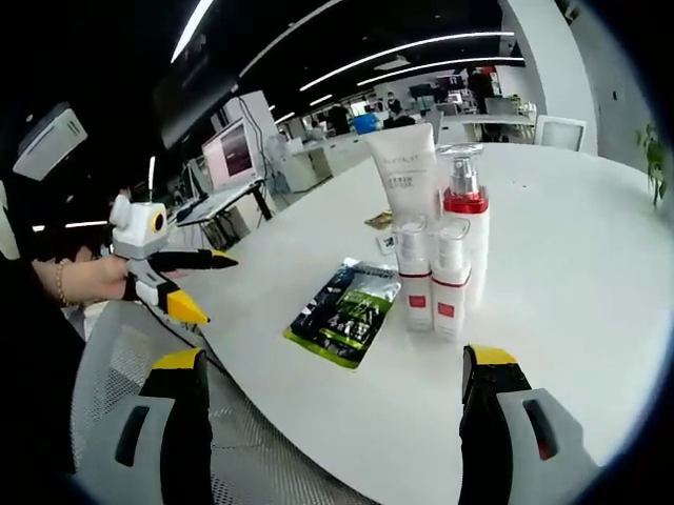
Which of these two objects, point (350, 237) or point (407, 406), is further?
point (350, 237)

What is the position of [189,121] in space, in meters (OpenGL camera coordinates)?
(-0.543, 0.497, -0.598)

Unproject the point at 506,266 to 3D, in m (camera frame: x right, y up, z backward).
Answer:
(0.224, -0.017, -0.226)

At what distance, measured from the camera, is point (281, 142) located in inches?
136.86

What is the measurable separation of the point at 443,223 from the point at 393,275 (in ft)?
0.527

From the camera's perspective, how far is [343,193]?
0.684m

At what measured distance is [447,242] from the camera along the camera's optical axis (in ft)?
0.434

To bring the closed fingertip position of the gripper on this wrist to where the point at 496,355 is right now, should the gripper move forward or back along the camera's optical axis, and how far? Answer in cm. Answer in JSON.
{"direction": "back", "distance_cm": 5.7}

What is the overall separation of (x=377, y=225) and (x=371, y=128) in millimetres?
2524

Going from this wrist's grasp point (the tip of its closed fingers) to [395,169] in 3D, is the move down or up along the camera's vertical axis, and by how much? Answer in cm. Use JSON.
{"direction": "up", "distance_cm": 12.7}

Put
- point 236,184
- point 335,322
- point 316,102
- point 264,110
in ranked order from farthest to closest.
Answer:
1. point 316,102
2. point 264,110
3. point 236,184
4. point 335,322

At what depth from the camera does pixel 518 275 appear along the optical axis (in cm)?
20.6

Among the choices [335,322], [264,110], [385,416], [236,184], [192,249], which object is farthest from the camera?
[264,110]

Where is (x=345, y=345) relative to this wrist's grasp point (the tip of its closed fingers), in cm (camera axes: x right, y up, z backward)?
(0.2, -4.5, -10.1)

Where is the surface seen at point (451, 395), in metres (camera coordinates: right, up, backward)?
(0.100, -0.121, -0.142)

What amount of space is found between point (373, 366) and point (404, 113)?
5.541 m

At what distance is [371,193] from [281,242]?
281mm

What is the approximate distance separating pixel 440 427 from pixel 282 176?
4.090 m

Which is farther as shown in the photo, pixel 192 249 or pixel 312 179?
pixel 312 179

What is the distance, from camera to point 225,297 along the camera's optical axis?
40.0 centimetres

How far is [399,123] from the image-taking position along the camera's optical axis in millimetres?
2228

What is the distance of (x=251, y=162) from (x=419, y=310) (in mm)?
724

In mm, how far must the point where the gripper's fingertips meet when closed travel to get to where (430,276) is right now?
81

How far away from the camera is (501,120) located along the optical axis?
1516 mm

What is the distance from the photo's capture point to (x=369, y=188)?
2.098ft

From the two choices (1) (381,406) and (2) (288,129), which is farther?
(2) (288,129)

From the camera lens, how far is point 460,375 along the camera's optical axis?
15.3 cm
